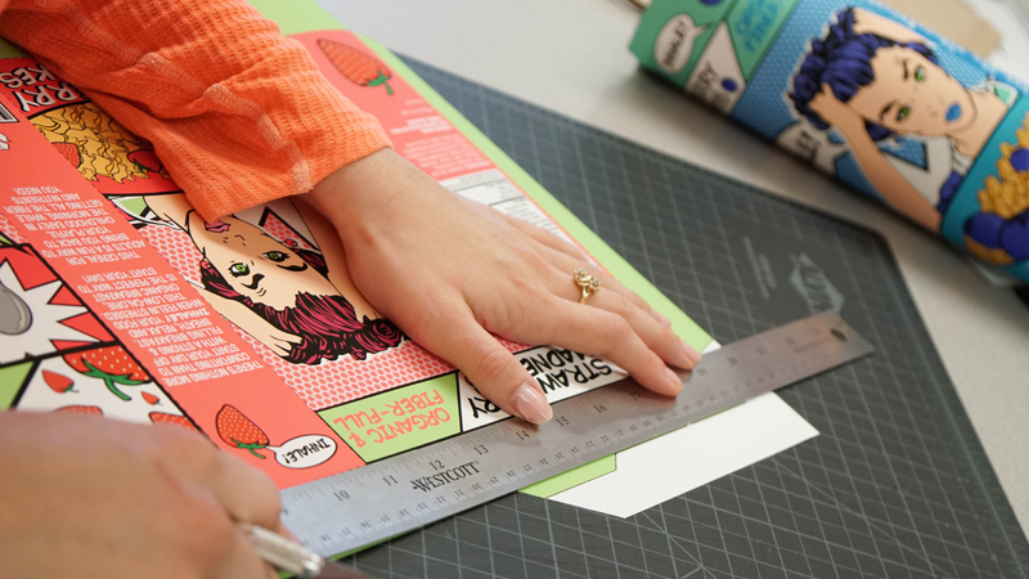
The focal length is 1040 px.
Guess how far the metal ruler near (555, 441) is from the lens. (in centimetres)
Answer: 58.0 cm.
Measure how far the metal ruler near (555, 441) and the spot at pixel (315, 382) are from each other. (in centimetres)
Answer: Estimated: 13.7 cm.
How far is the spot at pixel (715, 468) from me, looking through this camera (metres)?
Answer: Around 0.621 m.
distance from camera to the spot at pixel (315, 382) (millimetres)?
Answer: Depth: 543 mm.
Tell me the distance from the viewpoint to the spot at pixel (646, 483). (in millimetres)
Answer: Depth: 588 mm.
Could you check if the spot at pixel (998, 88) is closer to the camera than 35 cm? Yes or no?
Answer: no
